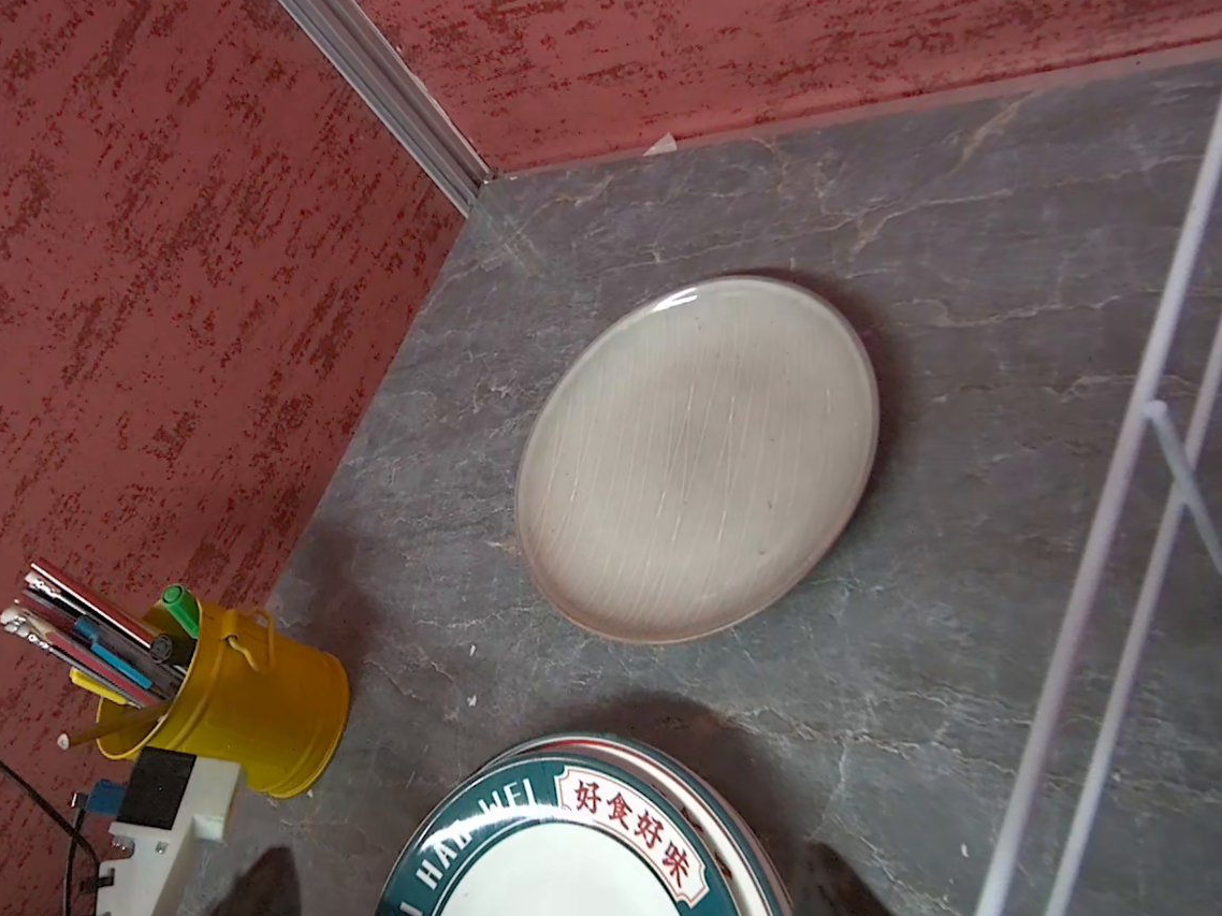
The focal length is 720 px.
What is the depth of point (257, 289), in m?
0.605
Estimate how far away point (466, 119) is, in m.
0.670
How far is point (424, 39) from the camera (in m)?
0.599
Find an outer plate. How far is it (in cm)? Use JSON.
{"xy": [700, 451], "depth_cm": 39.2}
